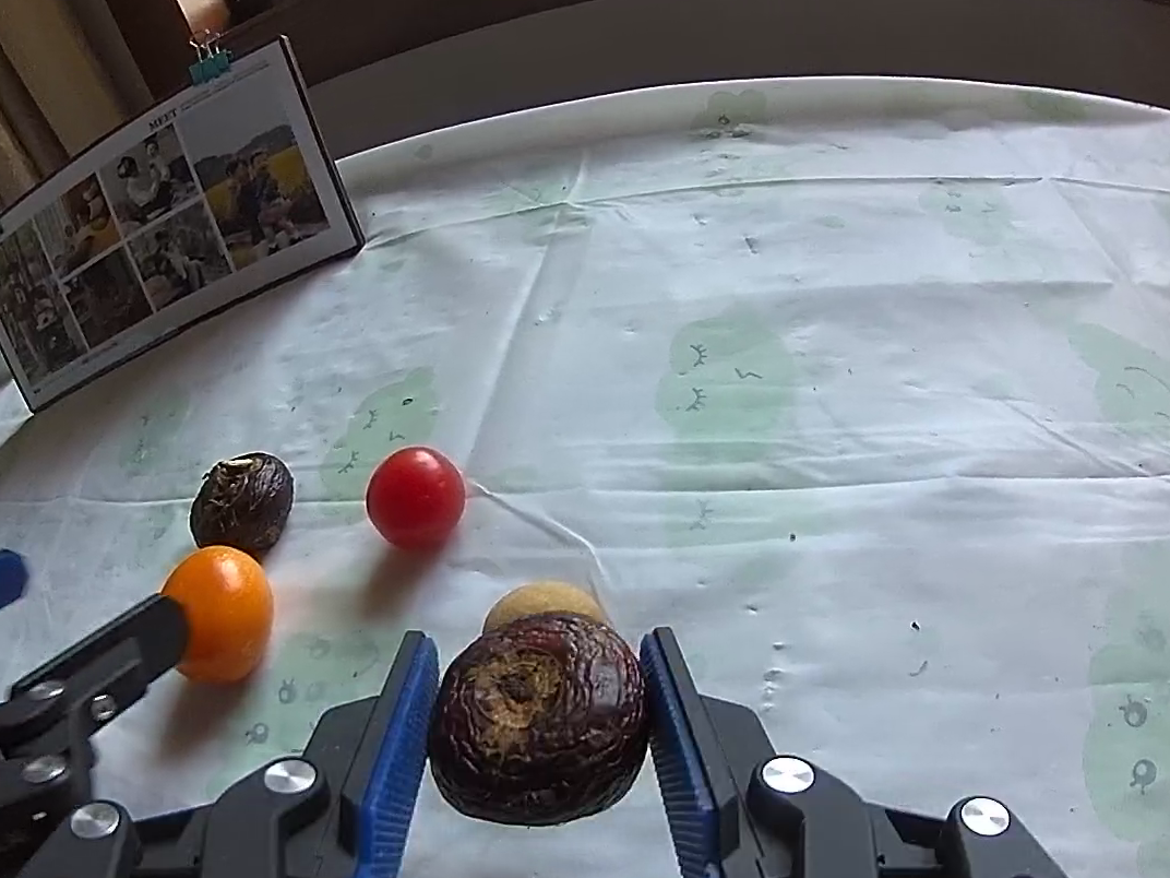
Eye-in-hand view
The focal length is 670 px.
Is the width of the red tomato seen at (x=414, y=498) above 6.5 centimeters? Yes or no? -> no
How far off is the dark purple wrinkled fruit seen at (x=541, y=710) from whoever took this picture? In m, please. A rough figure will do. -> I'd say 0.10 meters.
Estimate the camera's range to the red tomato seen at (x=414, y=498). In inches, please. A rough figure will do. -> Roughly 7 inches.
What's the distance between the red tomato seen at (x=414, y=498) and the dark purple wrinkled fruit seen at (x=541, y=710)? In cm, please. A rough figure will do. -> The distance is about 10 centimeters.
